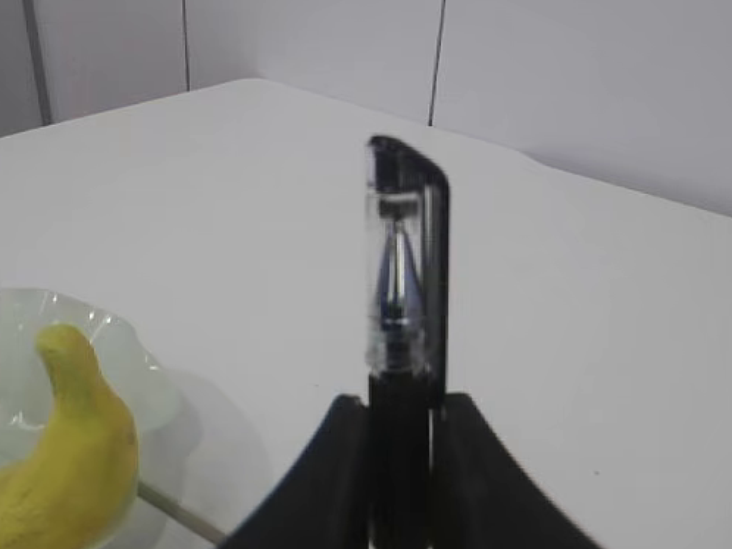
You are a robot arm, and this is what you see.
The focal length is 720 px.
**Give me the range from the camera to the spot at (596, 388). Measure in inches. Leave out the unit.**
17.5

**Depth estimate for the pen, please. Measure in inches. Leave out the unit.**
4.4

